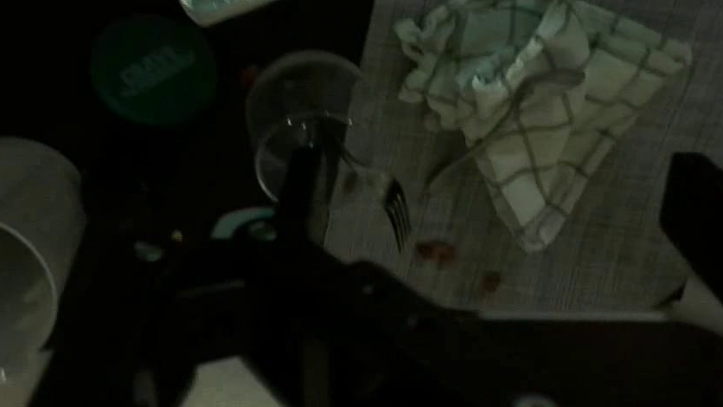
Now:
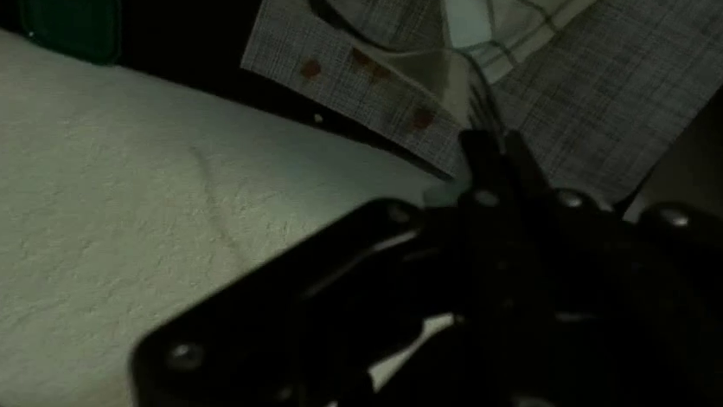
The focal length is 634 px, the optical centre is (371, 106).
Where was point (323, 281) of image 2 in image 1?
on the gripper
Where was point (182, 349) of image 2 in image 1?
on the gripper
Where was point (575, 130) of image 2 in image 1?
[622, 244]
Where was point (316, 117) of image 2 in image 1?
hidden
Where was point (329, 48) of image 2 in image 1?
[394, 252]
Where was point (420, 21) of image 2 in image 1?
[470, 203]
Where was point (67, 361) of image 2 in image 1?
out of view
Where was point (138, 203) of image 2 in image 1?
out of view
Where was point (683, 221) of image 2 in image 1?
on the gripper
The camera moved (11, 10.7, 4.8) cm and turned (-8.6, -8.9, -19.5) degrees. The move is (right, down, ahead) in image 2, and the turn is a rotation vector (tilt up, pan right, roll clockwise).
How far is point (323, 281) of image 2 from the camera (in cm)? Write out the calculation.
Match in image 1: it moves with the camera, so can't triangulate
Depth by eye ≈ 10.1 cm
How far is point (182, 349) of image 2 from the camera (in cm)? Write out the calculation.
Match in image 1: it moves with the camera, so can't triangulate
Depth by eye ≈ 8.6 cm
